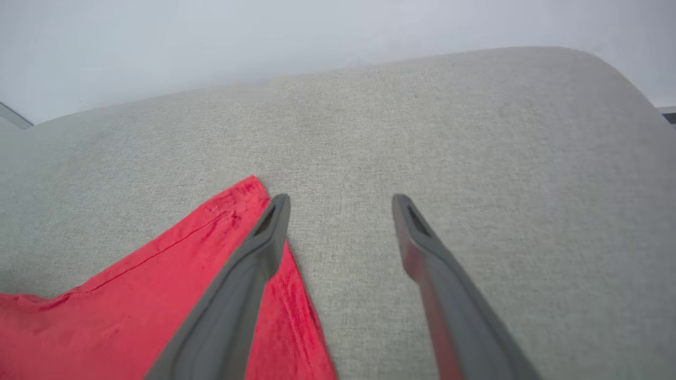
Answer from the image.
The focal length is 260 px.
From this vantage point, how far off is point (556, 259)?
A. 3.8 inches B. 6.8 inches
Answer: B. 6.8 inches
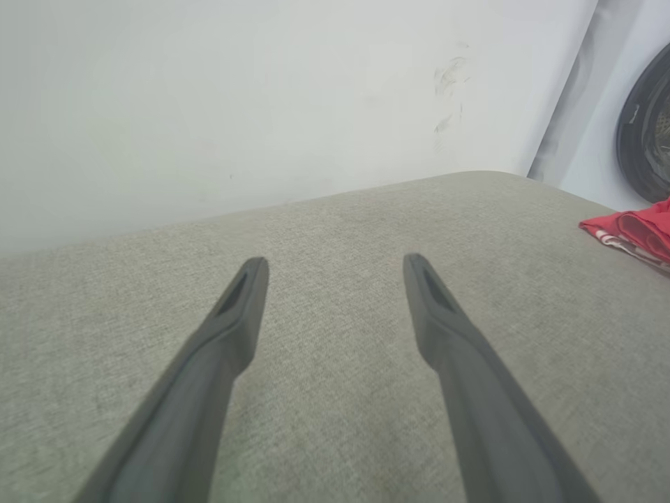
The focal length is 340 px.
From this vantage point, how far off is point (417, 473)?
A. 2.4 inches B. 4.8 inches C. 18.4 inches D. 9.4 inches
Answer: B. 4.8 inches
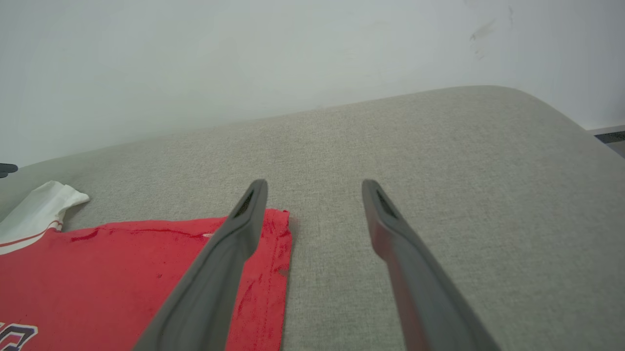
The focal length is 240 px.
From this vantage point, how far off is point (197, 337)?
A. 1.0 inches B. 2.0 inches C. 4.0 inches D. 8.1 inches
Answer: B. 2.0 inches
